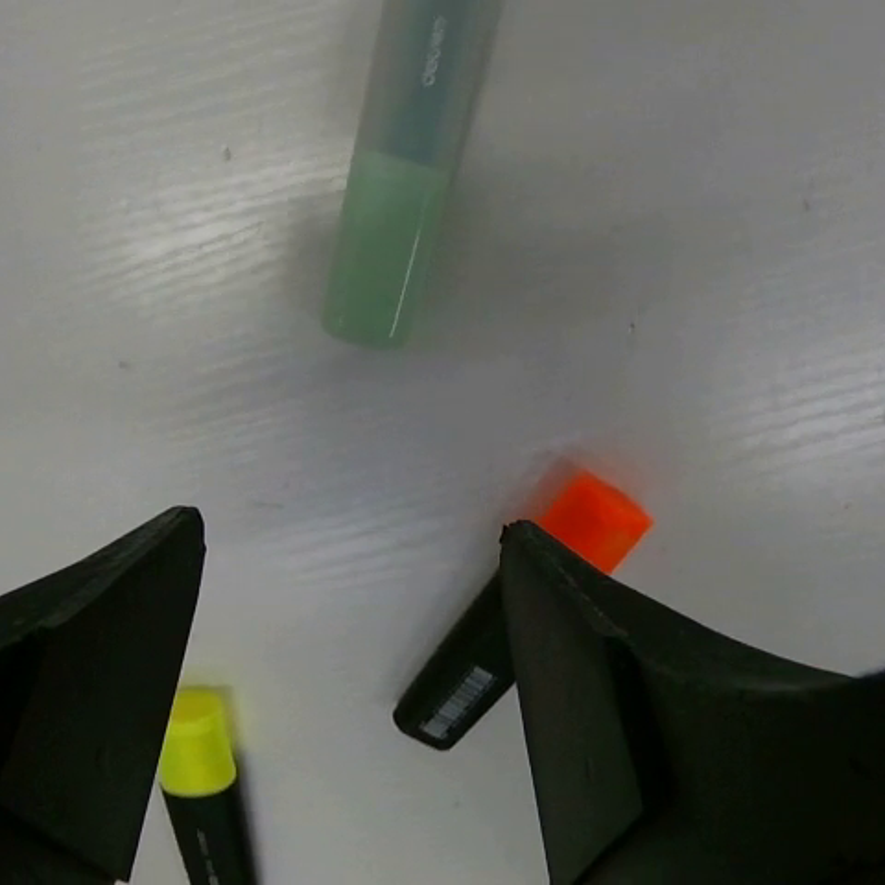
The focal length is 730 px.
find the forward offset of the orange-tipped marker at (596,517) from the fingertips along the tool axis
1.2 in

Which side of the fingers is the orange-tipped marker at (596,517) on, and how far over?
2.6 in right

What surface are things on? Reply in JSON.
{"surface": "smooth tabletop-like surface", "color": "pale grey or white"}

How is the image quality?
The image is somewhat soft and dim, with patches of glare on the surface.

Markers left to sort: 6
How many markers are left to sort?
6 markers

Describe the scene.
Three markers or highlighters lie on a pale, streaky surface: a green one at the top, one with an orange end at the lower right, and one with a yellow end at the lower left. Two dark gripper fingers reach in from the lower left and right, partly covering the orange and yellow ones.

